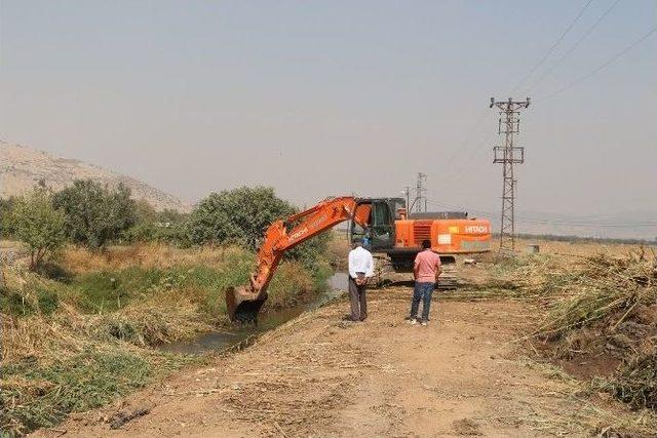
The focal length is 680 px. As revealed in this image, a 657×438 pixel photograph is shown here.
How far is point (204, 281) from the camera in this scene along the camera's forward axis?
87.0 ft

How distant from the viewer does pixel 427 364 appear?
1094 centimetres

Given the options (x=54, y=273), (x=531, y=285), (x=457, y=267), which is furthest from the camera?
(x=54, y=273)

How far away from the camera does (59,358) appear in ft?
41.3

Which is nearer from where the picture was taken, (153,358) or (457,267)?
(153,358)

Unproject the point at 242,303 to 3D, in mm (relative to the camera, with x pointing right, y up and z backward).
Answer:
(-2370, -2328, -18828)

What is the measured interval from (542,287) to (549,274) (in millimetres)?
406

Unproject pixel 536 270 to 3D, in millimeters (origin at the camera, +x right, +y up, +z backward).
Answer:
(5720, -1412, -18734)

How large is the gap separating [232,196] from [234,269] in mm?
10525

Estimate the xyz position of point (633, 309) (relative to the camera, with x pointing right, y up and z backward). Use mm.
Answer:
(5109, -1511, -11391)

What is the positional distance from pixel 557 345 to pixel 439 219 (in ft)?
32.6

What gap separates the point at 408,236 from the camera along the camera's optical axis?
801 inches

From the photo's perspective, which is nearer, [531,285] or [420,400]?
[420,400]

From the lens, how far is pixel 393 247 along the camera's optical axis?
63.1ft

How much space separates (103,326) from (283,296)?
41.3 feet

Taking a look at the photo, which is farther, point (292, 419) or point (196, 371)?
point (196, 371)

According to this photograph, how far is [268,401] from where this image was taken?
8.92 metres

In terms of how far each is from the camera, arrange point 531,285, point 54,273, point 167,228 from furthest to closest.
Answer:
point 167,228 > point 54,273 > point 531,285

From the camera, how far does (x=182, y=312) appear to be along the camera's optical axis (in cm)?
2081

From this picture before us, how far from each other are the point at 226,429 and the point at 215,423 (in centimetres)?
30

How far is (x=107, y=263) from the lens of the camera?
3100cm

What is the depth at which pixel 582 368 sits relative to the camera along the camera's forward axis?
10.7m

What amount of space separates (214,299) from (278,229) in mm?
6208
